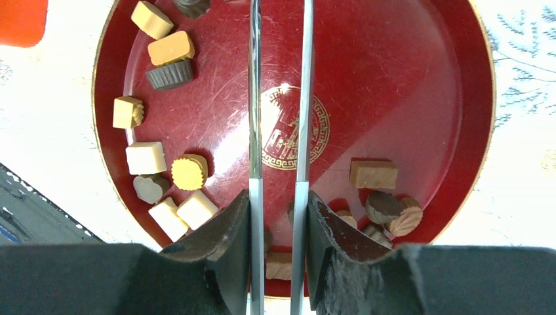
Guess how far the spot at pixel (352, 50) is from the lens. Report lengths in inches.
about 8.5 inches
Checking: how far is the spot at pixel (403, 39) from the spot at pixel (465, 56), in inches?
about 1.8 inches
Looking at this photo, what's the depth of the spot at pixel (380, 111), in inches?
about 9.0 inches
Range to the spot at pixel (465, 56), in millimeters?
about 206 millimeters
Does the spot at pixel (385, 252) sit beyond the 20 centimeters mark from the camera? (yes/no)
no
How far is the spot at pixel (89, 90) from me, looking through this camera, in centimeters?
about 23.9 centimeters
